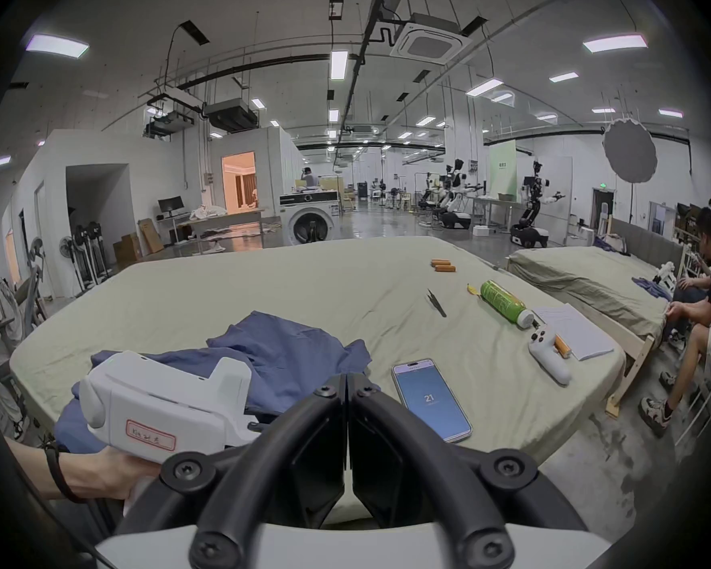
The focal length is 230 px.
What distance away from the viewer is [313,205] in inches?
83.16

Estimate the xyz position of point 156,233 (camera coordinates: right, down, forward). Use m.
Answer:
(-4.973, -1.226, 4.172)

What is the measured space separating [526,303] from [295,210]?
2069 millimetres

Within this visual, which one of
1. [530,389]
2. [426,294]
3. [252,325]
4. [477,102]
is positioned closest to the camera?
[530,389]

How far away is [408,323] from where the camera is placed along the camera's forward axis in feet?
1.55

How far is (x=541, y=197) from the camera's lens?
9.808 ft

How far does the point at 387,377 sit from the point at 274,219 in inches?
269.33

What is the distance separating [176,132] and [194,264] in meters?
7.07

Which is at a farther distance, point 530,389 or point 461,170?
point 461,170

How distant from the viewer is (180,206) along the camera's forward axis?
4.76 metres

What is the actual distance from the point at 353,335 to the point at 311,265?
0.48 meters

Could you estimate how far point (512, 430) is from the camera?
0.21 metres

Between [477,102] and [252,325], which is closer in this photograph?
[252,325]

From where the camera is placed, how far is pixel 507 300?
461mm

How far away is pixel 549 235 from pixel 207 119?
361.23 inches

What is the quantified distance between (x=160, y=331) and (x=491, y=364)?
740mm

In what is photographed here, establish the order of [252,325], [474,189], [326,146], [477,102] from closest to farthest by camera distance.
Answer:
[252,325], [474,189], [477,102], [326,146]

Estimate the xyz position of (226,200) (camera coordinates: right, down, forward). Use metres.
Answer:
(-4.097, -2.654, 6.184)

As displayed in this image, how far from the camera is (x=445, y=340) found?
16.19 inches

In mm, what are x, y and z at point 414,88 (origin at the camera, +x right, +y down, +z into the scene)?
(2216, -7206, 6194)

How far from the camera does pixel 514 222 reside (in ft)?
14.04

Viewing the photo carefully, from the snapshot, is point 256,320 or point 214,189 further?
point 214,189

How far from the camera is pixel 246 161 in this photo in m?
6.02
